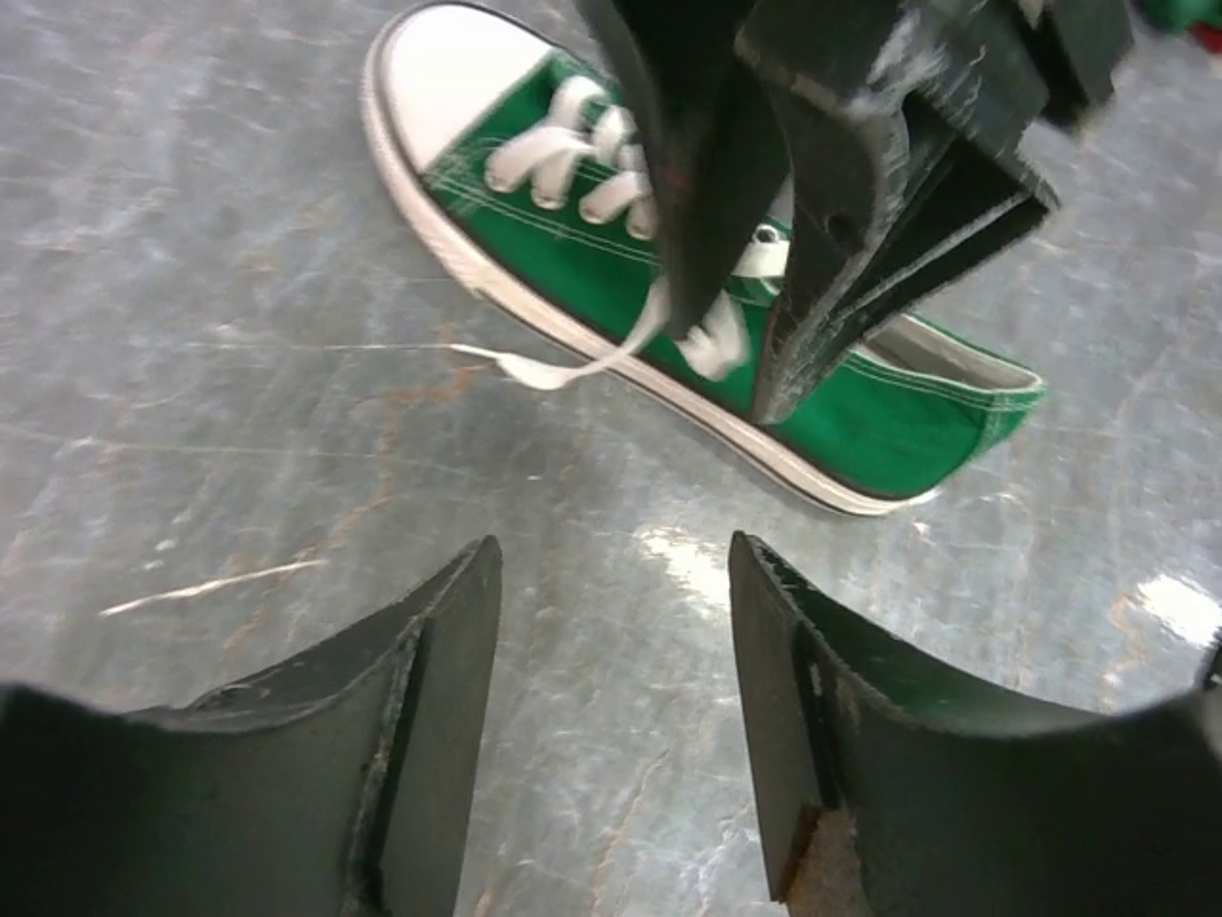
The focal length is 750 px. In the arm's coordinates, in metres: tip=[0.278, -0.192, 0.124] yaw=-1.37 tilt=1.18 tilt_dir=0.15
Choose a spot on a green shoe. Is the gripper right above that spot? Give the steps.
Green shoe: pixel (499, 134)
Spot straight below the gripper: (576, 613)
Error right in the image: about -0.032 m
Error up in the image: about 0.155 m
Image right, in the arm's axes = (cos(yaw), sin(yaw)) = (cos(-1.37), sin(-1.37)) = (0.199, -0.980)
Image up, in the arm's axes = (-sin(yaw), cos(yaw)) = (0.980, 0.199)
Move = error right * image right + error up * image up = -0.032 * (0.199, -0.980) + 0.155 * (0.980, 0.199) = (0.146, 0.062) m
New position = tip + move = (0.278, -0.192) + (0.146, 0.062) = (0.424, -0.130) m
Length of the move = sqrt(0.146^2 + 0.062^2) = 0.159 m
Lined up (within 0.02 m)? 0.159 >= 0.02, so no
